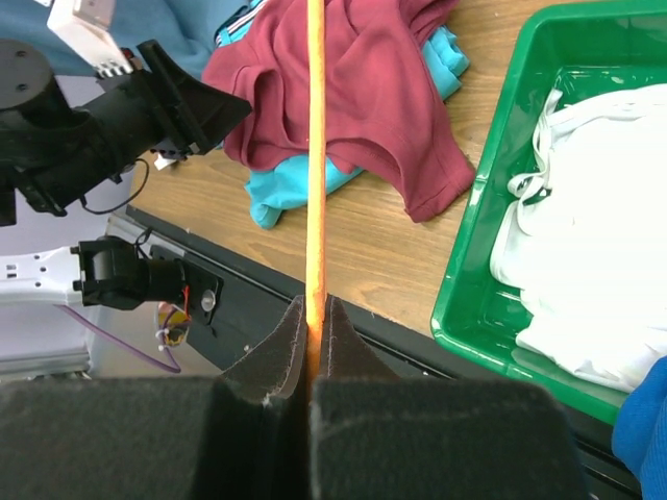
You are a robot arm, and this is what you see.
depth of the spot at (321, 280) 120 mm
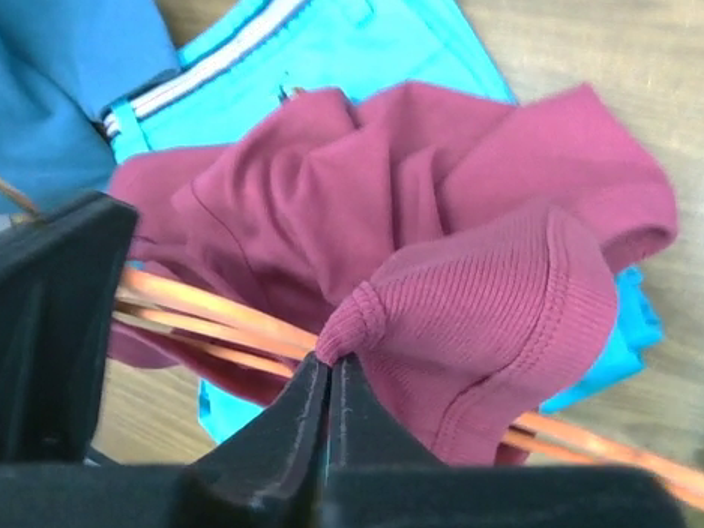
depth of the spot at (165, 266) 335 mm
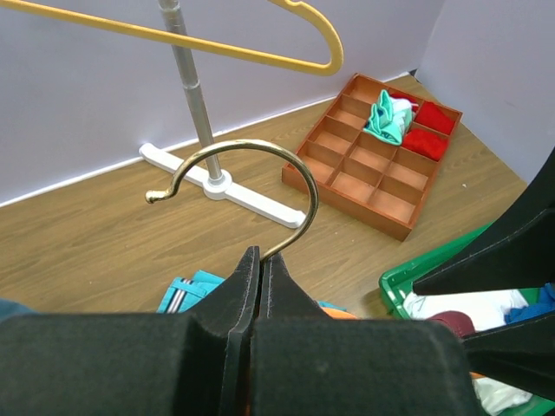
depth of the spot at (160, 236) 621 mm
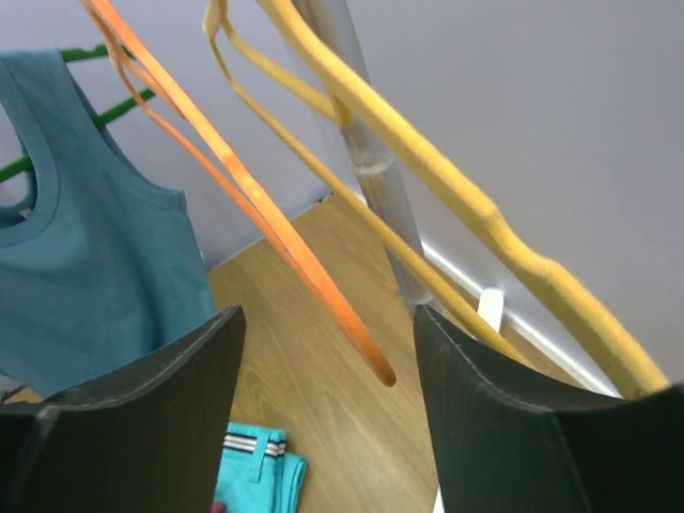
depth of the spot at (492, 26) 316 mm
